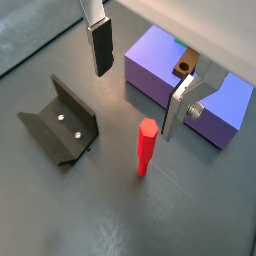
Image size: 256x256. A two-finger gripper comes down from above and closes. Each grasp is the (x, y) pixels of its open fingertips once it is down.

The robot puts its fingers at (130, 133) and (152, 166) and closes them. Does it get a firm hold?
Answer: Yes

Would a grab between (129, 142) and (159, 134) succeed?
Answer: Yes

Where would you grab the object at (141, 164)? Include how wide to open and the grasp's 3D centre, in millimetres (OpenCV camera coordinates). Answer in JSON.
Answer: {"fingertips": [[130, 139], [162, 149]], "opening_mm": 44, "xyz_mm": [28, 17, 213]}

